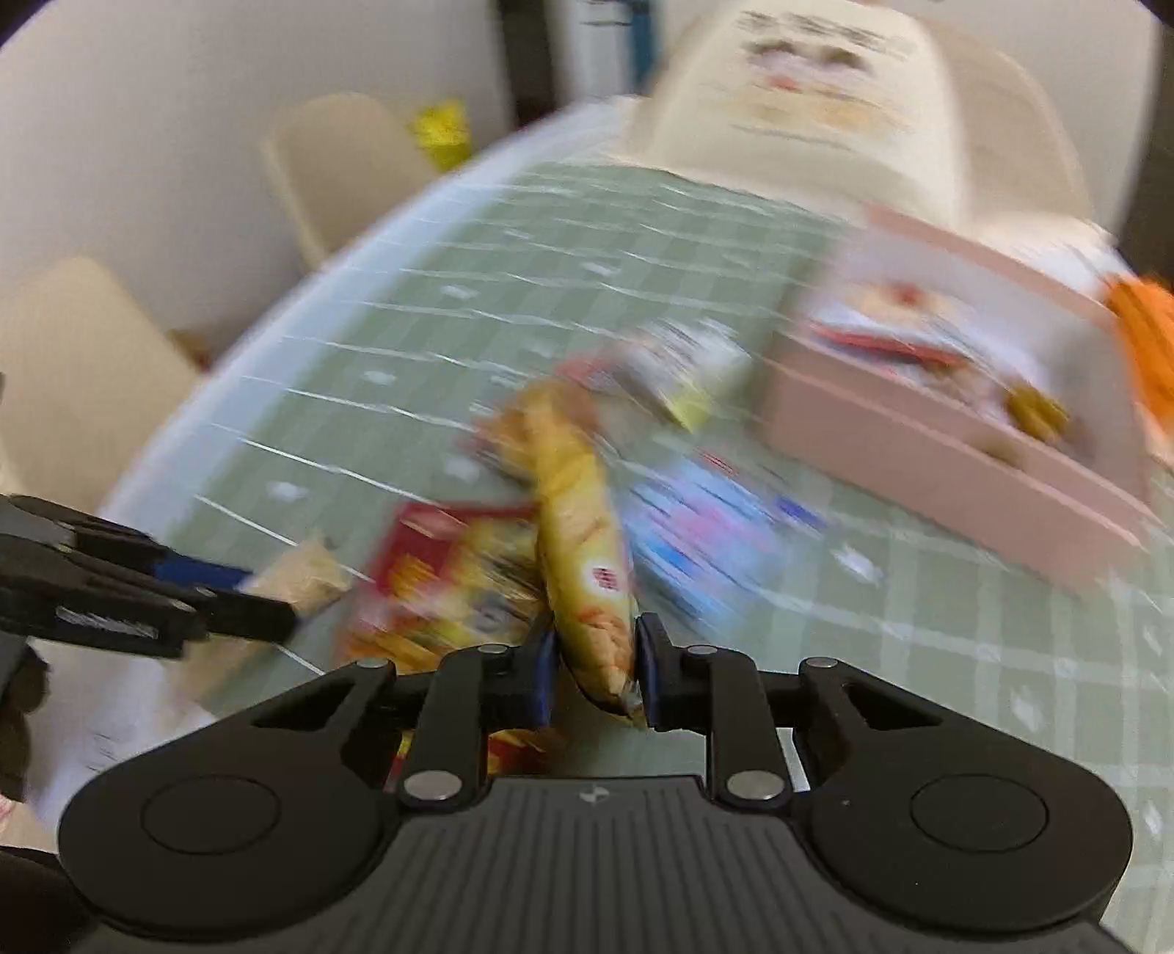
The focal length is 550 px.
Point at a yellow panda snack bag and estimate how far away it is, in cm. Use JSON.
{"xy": [580, 544], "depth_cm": 13.0}
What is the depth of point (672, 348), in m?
0.313
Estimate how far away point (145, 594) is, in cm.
13.7
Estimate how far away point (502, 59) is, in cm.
253.3
